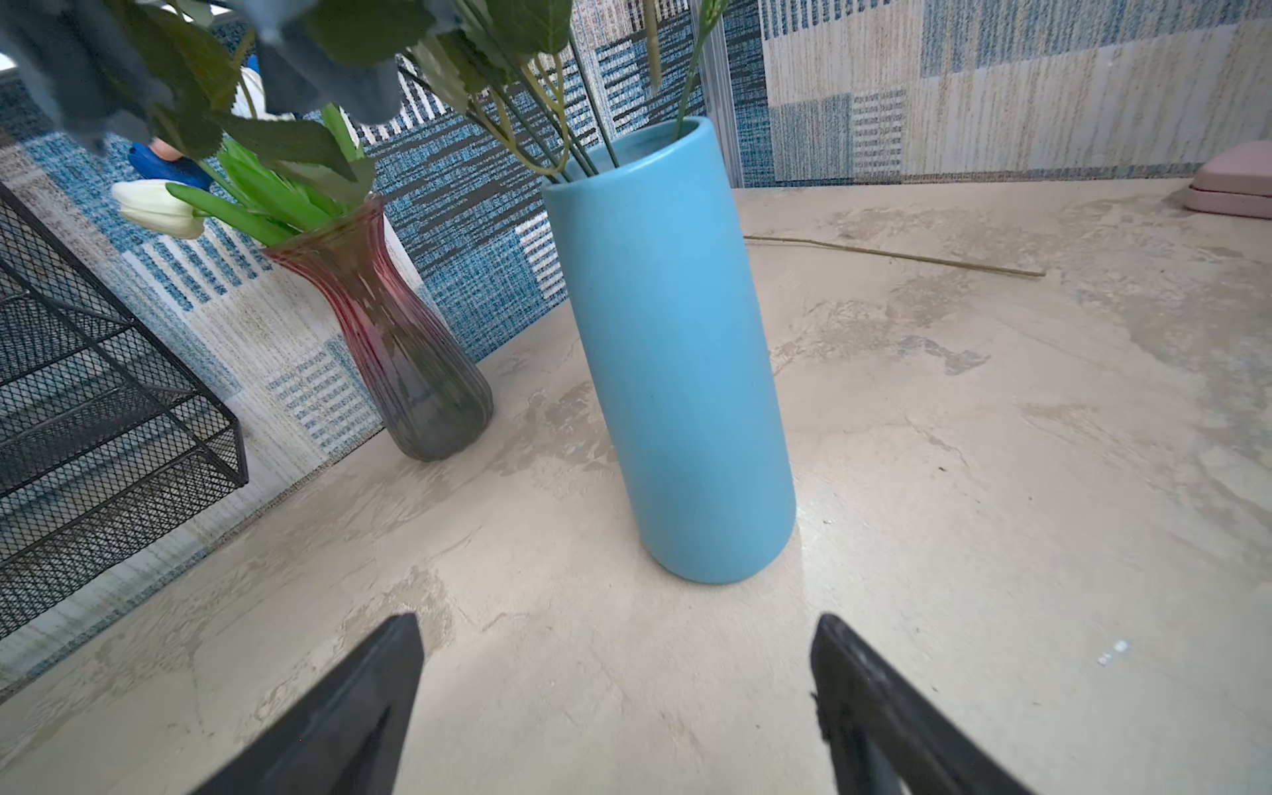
Operator: If a second camera were placed far out along the first camera's view direction, facing back at it, which object would it see as more distant, the tall blue vase seen at (646,230) or the cream tulip seen at (152,208)?
Robot: The tall blue vase.
Operator: Setting something down next to the cream tulip seen at (152,208) but not between the cream tulip seen at (152,208) and the tall blue vase seen at (646,230), which side of the cream tulip seen at (152,208) should it go, right or left?
Robot: Left.
Operator: If a cover slid in from the right edge of the image, would the cream tulip seen at (152,208) be hidden before or after the tall blue vase seen at (646,230)?
Robot: After.
